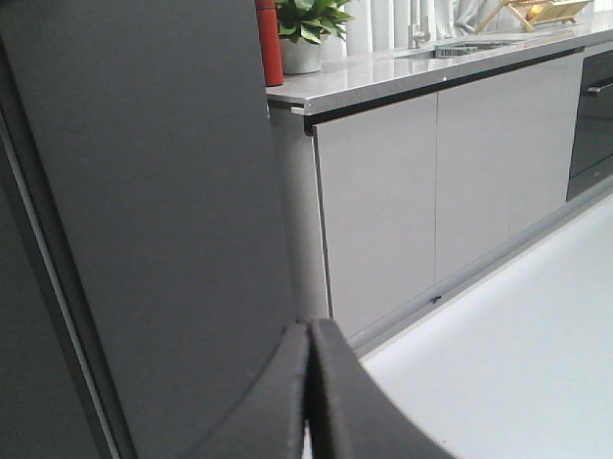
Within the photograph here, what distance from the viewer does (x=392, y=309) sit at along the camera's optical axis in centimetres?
153.6

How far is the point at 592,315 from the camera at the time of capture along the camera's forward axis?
56.94 inches

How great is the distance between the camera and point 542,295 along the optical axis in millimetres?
1565

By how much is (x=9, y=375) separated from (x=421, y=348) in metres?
1.02

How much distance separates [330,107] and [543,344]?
886mm

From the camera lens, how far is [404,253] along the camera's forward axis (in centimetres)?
152.3

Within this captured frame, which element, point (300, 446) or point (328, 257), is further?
point (328, 257)

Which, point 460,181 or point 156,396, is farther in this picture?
point 460,181

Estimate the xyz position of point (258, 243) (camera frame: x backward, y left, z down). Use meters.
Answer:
(-0.956, 0.096, 0.028)

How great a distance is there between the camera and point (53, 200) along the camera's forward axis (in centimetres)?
69.2

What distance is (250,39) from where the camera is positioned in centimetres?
82.2

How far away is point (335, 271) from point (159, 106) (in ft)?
2.44

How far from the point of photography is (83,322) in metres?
0.78

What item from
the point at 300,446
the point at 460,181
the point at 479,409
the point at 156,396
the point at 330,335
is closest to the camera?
the point at 300,446

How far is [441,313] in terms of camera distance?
1.52 meters

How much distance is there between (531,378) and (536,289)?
0.44 m

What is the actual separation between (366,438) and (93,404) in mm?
897

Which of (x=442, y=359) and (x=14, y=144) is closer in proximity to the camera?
(x=14, y=144)

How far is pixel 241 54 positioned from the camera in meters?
0.82

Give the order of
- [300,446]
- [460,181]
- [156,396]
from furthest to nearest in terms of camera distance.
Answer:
1. [460,181]
2. [156,396]
3. [300,446]

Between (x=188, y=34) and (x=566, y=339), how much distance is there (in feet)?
4.15

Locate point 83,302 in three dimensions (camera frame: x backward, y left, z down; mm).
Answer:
(-773, 355, 116)

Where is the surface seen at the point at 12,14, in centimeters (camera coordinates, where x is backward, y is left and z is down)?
(-59.9, 36.7, -26.9)
